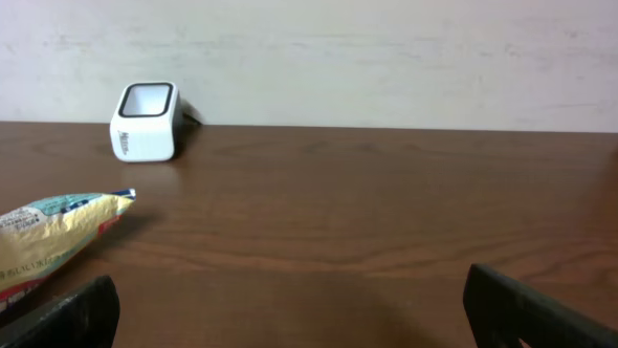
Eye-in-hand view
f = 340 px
I'd like the distance from the camera to the pale yellow plastic snack bag at 10,252. Use a full sentence.
Along the camera's viewing axis, the pale yellow plastic snack bag at 10,252 is 24.9 cm out.
sideways move needed to align with the pale yellow plastic snack bag at 10,252? Use a full sentence.
The left/right gap between the gripper fingers and the pale yellow plastic snack bag at 10,252 measures 20.3 cm to the left.
